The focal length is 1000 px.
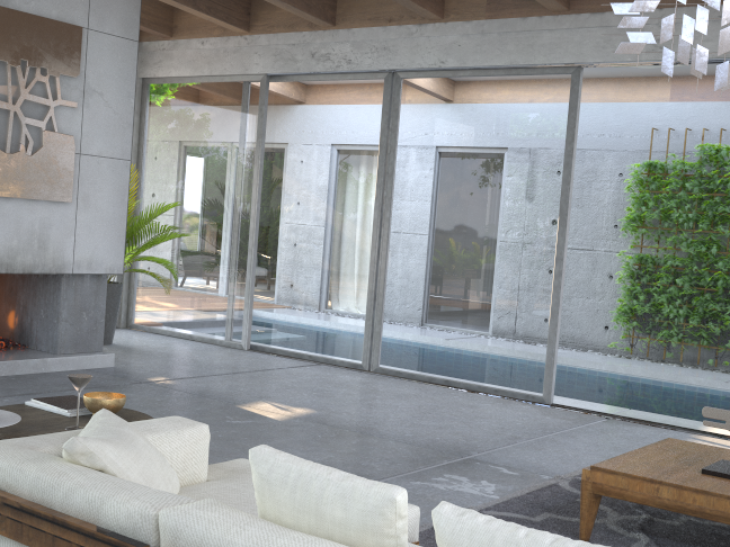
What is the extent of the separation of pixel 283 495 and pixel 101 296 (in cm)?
598

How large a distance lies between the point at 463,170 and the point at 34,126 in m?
3.49

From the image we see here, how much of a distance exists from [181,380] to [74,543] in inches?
199

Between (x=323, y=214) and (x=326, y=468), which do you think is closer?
(x=326, y=468)

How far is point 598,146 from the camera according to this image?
1224 cm

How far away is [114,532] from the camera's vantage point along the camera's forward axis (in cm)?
279

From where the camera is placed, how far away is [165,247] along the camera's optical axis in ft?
35.1

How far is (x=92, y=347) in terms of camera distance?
827 cm

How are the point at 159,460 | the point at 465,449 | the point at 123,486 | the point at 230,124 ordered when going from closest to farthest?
the point at 123,486 → the point at 159,460 → the point at 465,449 → the point at 230,124

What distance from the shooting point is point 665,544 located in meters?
4.45

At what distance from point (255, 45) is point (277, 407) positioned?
4256mm

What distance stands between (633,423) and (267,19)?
17.0 ft

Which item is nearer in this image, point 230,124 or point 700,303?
point 230,124

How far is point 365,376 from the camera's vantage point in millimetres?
8851

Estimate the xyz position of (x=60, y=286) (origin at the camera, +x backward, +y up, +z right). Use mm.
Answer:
(-7984, -104, -2423)

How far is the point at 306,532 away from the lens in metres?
2.63

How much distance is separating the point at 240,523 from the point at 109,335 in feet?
24.0

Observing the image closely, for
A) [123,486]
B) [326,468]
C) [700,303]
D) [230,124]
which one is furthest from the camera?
[700,303]

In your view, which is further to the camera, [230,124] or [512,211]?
[230,124]

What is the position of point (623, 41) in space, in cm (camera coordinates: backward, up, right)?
(-760, 177, 197)

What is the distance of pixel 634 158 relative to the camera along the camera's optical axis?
12.0 m

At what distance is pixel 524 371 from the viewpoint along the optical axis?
8.22 meters

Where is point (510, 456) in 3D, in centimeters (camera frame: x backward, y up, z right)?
(-606, -112, 89)
